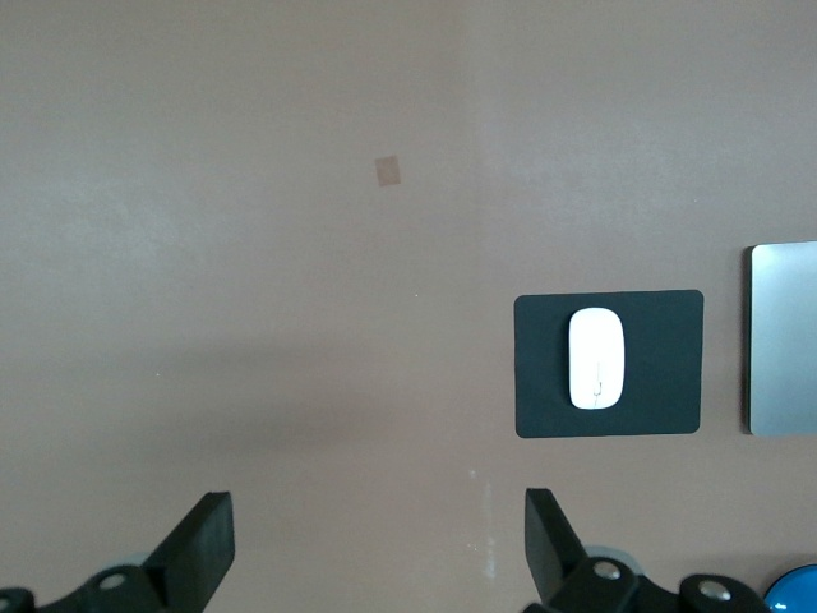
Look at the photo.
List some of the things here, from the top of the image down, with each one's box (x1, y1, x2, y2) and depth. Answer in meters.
brown square sticker: [375, 156, 401, 186], 0.527 m
black mouse pad: [514, 290, 703, 438], 0.550 m
white computer mouse: [568, 308, 624, 410], 0.535 m

